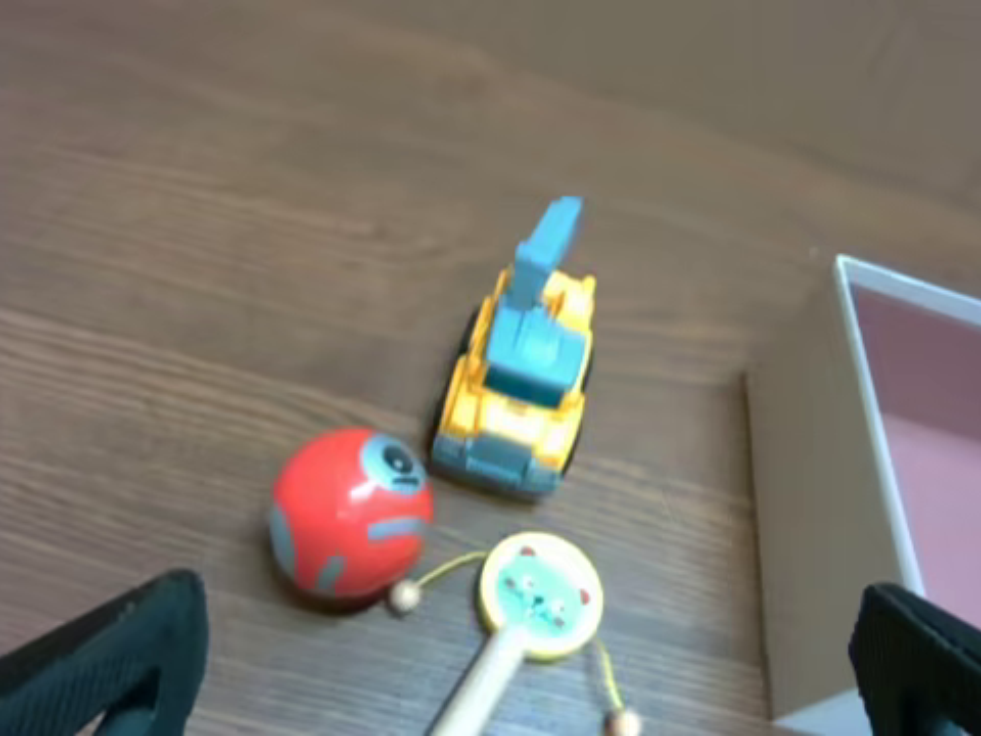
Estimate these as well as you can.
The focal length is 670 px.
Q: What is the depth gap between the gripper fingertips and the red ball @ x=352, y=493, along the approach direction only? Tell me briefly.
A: 10.8 cm from the fingertips.
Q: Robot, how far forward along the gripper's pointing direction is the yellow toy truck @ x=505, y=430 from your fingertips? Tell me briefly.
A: About 16.0 cm.
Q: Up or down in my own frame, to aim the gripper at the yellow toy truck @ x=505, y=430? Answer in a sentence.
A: You'd move down.
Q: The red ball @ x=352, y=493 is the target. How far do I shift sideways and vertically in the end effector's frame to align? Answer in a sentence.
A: It's 6.0 cm to the left and 6.1 cm down in the gripper's frame.
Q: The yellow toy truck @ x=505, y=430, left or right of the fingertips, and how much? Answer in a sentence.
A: It's 1.1 cm to the left.
